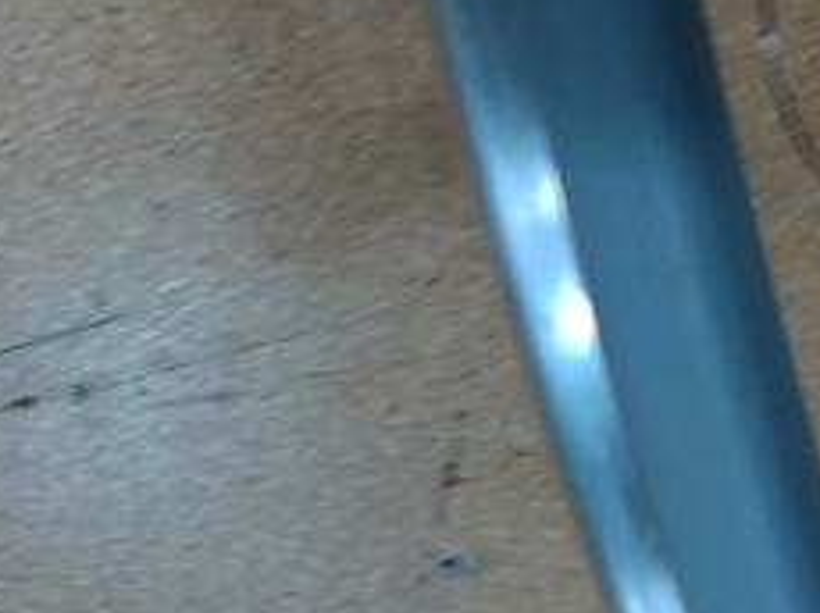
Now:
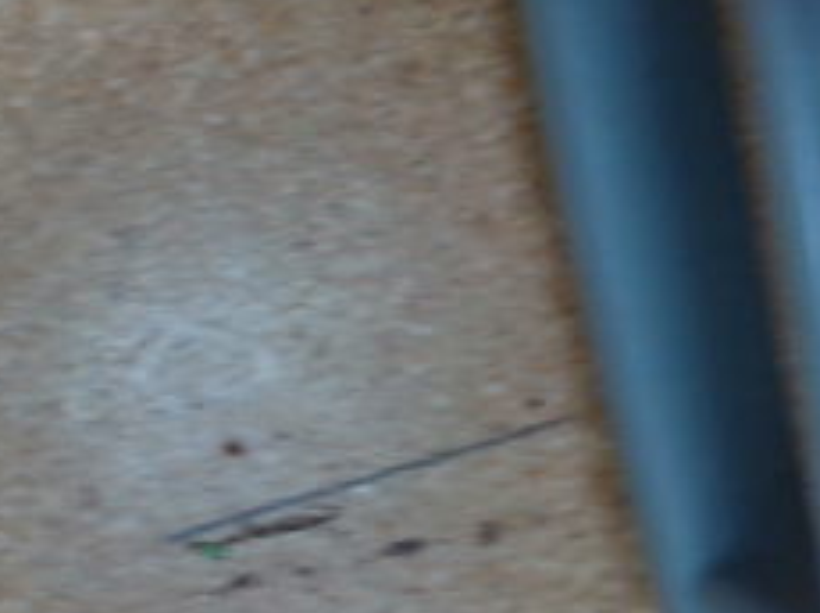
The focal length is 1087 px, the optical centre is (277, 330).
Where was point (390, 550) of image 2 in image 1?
[13, 405]
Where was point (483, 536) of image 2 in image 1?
[77, 394]
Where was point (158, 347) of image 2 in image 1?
out of view
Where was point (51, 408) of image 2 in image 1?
out of view
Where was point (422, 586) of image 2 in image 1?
[37, 429]
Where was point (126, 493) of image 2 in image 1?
out of view
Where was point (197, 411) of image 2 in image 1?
out of view
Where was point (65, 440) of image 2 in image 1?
out of view
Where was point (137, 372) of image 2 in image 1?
out of view
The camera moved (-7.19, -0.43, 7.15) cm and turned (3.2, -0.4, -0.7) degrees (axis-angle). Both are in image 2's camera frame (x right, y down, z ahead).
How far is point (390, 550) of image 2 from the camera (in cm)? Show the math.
Same point in image 1: (13, 405)
Lens distortion: small
With the camera's turn undone = (13, 405) rotated by (-3.2, 0.4, 0.7) degrees = (18, 463)
Disparity in x = 18 - 390 = -372 px
Pixels from centre = 18 - 277 = -259 px
Depth = (focal length · move right - pixels from centre · move ahead) / disparity = (1087 · (-7.19) - (-259) · 7.15) / (-372) = (-7815.53 - (-1851.85)) / (-372) = -5963.68 / (-372) = 16.0 cm
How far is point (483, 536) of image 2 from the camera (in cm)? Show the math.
Same point in image 1: (77, 394)
Lens distortion: small
With the camera's turn undone = (77, 394) rotated by (-3.2, 0.4, 0.7) degrees = (83, 453)
Disparity in x = 83 - 483 = -400 px
Pixels from centre = 83 - 277 = -194 px
Depth = (focal length · move right - pixels from centre · move ahead) / disparity = (1087 · (-7.19) - (-194) · 7.15) / (-400) = (-7815.53 - (-1387.1)) / (-400) = -6428.43 / (-400) = 16.1 cm
